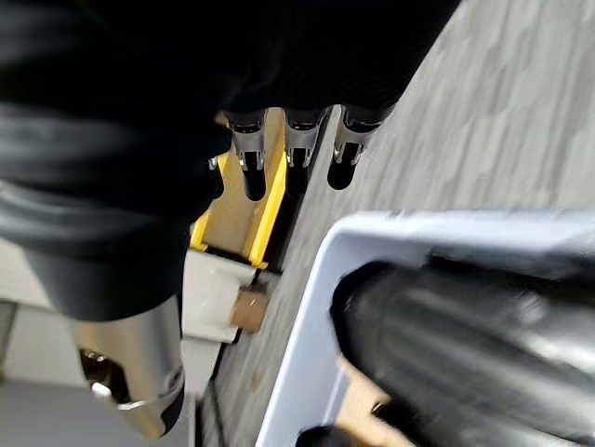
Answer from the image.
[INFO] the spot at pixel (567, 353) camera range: 9 in.
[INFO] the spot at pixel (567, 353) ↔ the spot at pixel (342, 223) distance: 10 in.
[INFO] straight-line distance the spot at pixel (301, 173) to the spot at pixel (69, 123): 6 in.
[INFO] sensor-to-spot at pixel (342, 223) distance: 17 in.
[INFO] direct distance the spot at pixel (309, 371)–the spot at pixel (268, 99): 18 in.
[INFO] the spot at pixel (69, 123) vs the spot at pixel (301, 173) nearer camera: The spot at pixel (69, 123).
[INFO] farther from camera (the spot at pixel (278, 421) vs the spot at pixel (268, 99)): The spot at pixel (278, 421).
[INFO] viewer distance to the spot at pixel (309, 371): 18 in.
